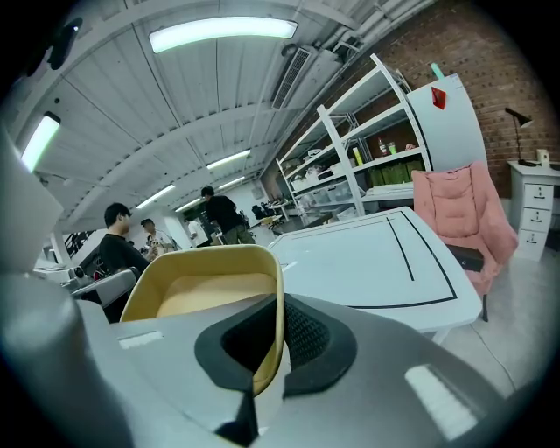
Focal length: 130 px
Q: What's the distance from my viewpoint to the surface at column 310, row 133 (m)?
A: 2.00 m
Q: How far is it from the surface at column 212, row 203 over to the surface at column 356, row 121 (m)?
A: 2.91 m
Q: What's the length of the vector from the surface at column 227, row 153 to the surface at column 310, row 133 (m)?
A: 2.79 m
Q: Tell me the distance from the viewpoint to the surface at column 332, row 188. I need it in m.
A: 1.99 m
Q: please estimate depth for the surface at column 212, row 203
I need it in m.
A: 2.33 m
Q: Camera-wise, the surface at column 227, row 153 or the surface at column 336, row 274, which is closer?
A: the surface at column 336, row 274
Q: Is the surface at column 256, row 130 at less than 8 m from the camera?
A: yes
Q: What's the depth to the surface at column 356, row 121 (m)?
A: 1.62 m
